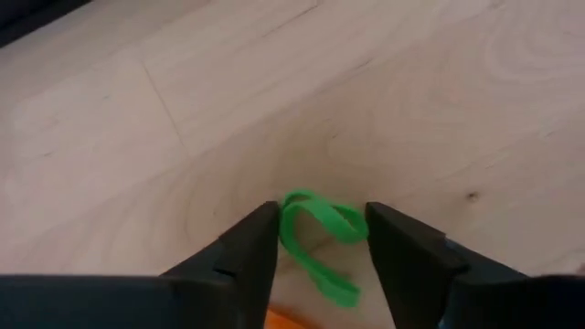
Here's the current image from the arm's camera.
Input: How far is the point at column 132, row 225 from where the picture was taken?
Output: 4.3 in.
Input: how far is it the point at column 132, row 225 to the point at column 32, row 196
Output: 1.5 in.
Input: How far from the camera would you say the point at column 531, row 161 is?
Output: 4.2 in.
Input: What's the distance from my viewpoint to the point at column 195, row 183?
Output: 4.3 in.
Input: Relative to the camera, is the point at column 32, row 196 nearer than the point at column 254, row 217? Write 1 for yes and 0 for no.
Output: 0
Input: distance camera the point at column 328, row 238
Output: 4.3 in.
